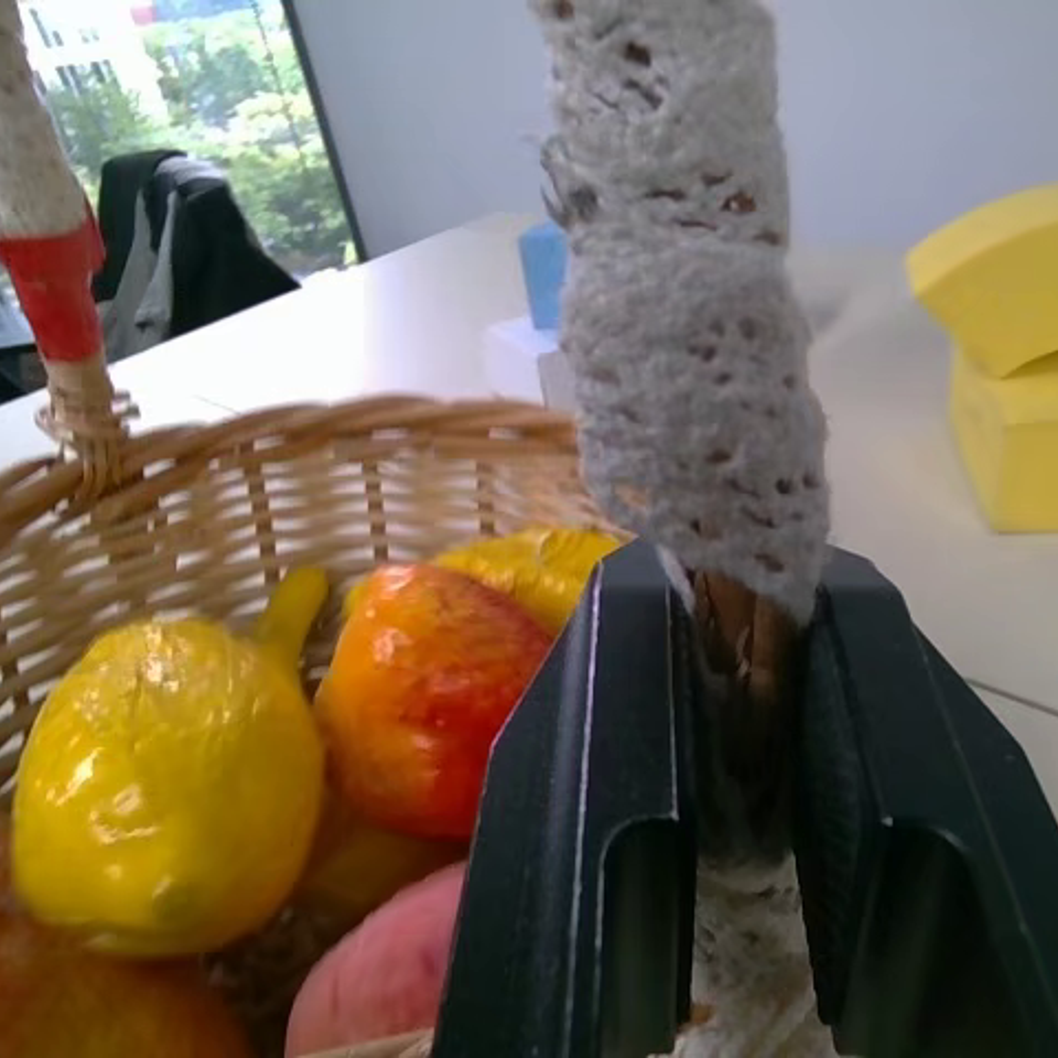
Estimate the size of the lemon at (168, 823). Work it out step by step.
True span ~ 6.1 cm
Endpoints: (168, 624), (168, 955)
Apparent span = 955 - 624 = 331 px
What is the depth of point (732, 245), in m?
0.065
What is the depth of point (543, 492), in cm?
25.8
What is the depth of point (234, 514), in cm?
23.9
